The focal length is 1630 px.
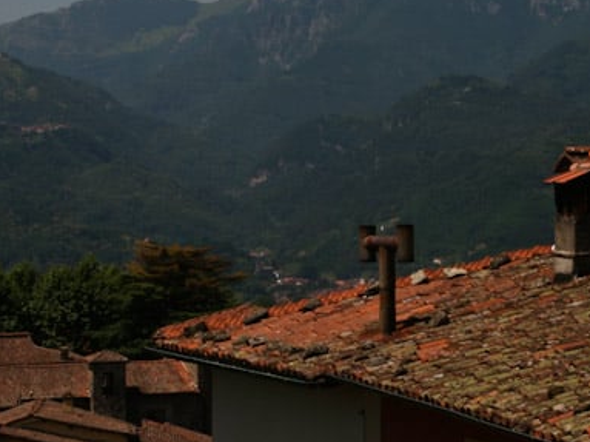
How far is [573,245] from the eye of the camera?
15.3m

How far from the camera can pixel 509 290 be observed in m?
15.5

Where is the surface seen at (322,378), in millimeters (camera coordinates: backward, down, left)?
(-14097, 1358, -239)

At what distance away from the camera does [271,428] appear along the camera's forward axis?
16301mm

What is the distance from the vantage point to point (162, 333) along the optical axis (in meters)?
17.5

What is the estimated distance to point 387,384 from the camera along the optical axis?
12916mm

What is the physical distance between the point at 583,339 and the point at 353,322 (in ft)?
11.4

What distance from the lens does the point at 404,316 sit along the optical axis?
15.5 m

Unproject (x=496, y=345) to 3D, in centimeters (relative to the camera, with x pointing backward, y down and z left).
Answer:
(-1322, 102, -164)

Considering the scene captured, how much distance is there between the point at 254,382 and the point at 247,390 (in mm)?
260

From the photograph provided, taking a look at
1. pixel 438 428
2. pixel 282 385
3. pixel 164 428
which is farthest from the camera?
pixel 164 428

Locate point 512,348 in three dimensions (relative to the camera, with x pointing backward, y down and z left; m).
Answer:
(-12.99, 1.03, -1.74)

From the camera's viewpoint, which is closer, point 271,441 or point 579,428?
point 579,428

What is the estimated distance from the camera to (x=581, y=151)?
15729mm

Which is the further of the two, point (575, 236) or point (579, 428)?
point (575, 236)

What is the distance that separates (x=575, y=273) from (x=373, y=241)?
79.6 inches

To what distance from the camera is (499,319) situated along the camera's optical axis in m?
14.2

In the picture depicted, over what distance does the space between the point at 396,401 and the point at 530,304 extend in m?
1.62

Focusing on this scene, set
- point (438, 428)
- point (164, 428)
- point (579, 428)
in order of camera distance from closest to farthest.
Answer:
1. point (579, 428)
2. point (438, 428)
3. point (164, 428)

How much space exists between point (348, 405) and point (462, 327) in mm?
1315

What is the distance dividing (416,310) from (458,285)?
3.44ft

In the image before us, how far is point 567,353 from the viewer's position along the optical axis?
1239 cm
